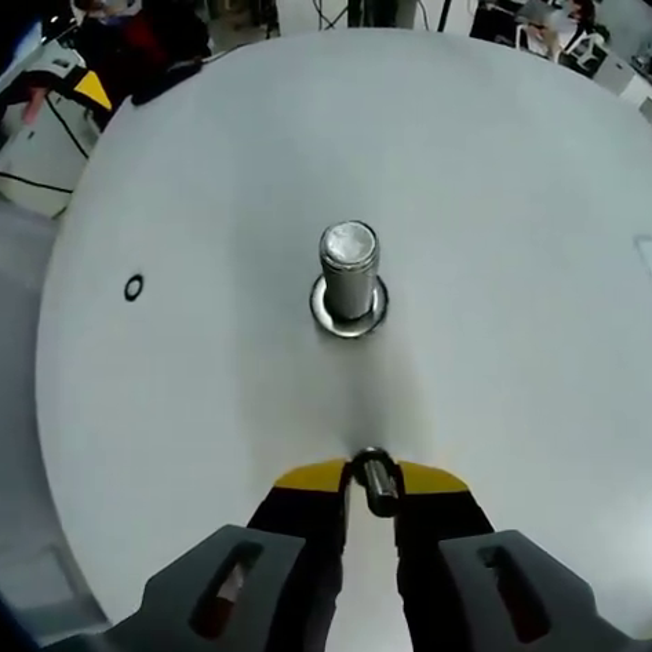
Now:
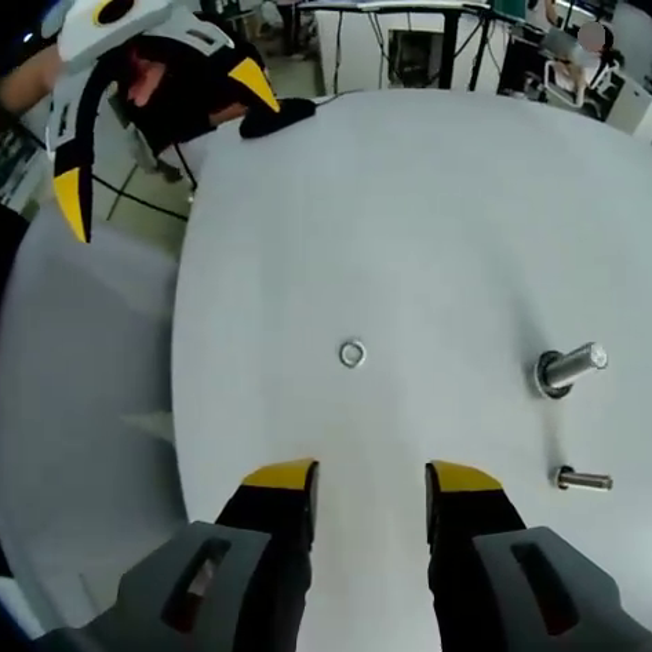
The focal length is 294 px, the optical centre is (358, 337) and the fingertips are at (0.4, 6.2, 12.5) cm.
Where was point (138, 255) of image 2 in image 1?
[37, 238]
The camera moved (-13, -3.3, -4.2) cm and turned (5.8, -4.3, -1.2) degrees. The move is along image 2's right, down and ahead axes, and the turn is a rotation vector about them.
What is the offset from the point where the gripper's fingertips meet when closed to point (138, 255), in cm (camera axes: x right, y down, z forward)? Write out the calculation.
In image 1: (37, 238)
Lens distortion: too large to triangulate
Depth ≈ 20.9 cm
Right of the camera ≈ -20.5 cm
Down from the camera ≈ -7.6 cm
Offset = (right, down, depth) - fingertips = (-20.5, -7.6, 20.9) - (0.4, 6.2, 12.5) = (-20.9, -13.8, 8.4) cm
Between the fingers? no
